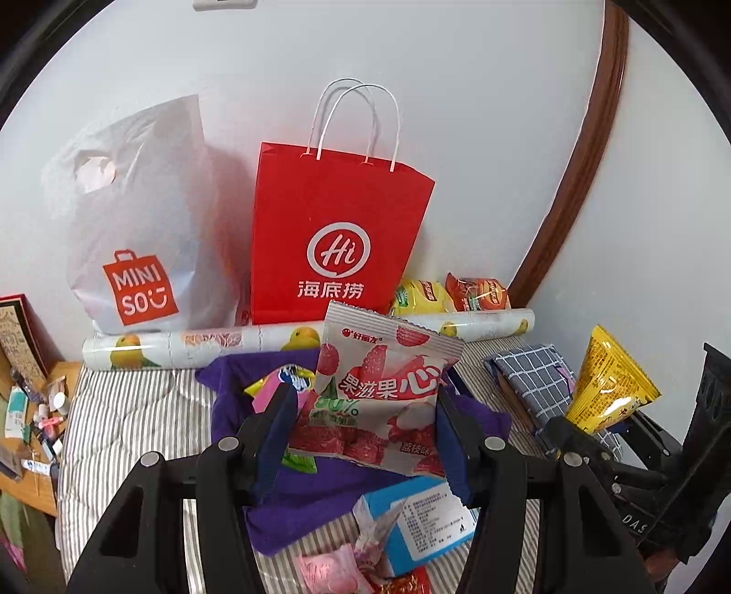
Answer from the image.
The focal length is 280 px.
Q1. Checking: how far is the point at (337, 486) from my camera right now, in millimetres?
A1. about 265 millimetres

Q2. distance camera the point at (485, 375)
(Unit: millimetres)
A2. about 471 millimetres

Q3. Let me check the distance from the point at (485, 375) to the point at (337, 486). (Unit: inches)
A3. about 13.2 inches

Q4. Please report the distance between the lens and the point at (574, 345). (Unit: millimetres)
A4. about 574 millimetres

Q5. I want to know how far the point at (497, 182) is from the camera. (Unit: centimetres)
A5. about 48.0 centimetres

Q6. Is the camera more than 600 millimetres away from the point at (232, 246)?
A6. no

